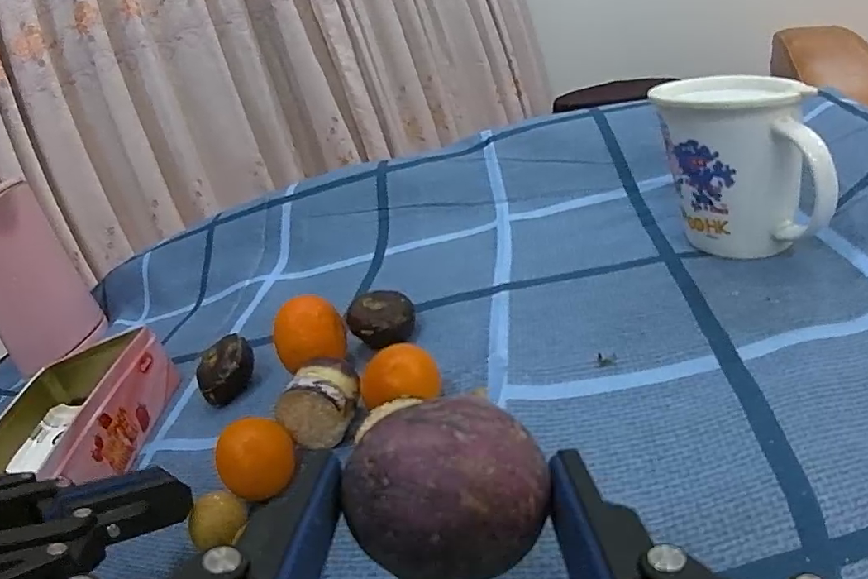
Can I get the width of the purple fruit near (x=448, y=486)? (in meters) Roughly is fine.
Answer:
0.05 m.
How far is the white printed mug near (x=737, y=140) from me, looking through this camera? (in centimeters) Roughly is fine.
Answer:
21 cm.
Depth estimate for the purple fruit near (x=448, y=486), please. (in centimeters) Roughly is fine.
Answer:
10 cm.
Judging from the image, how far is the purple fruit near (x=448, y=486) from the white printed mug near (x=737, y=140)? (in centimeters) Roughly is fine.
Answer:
23 cm.
